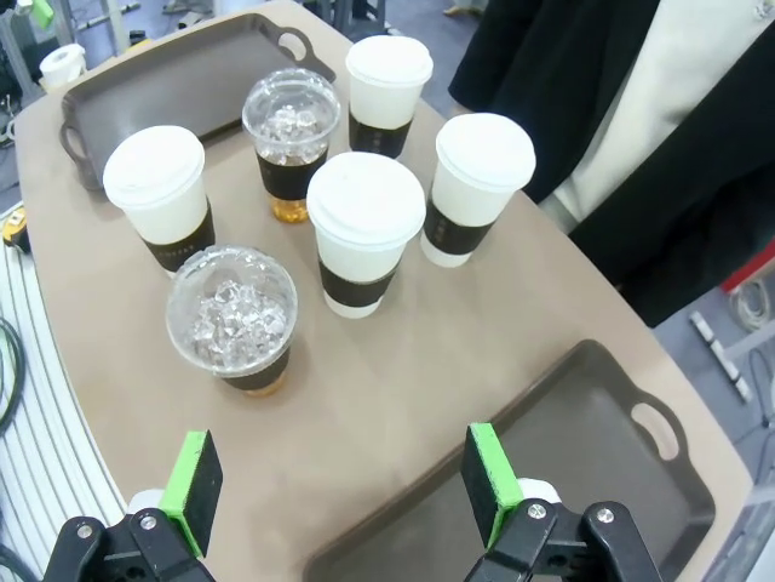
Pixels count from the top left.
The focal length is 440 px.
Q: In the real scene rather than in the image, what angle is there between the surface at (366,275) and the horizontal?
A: ~86°
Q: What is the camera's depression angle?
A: ~61°
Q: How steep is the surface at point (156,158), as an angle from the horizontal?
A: ~6°
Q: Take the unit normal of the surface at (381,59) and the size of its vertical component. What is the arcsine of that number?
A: ~84°
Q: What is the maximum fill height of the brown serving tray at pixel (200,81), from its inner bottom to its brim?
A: ~24 millimeters
